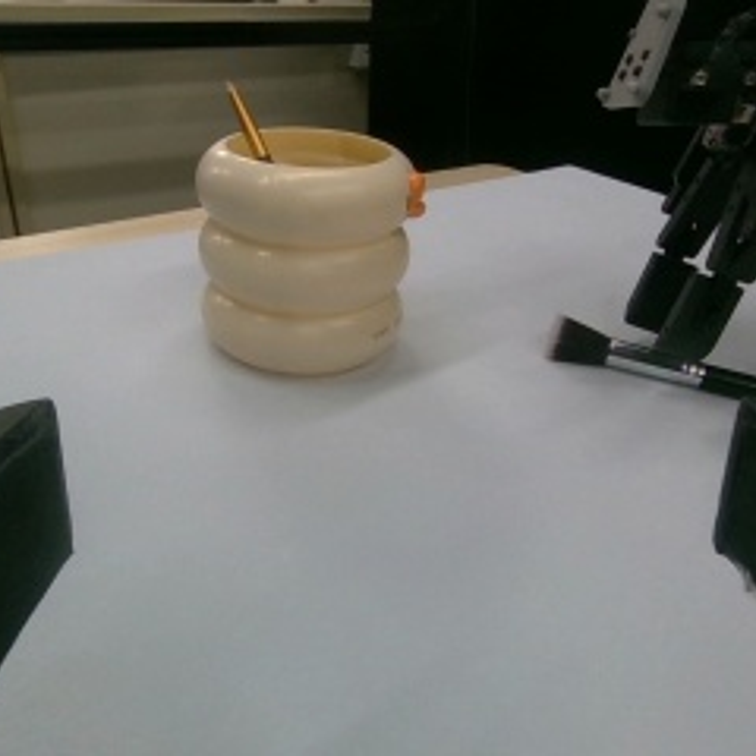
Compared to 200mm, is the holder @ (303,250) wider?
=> nope
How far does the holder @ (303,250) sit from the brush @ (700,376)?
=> ~206mm
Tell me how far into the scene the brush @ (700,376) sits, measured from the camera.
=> ~335mm
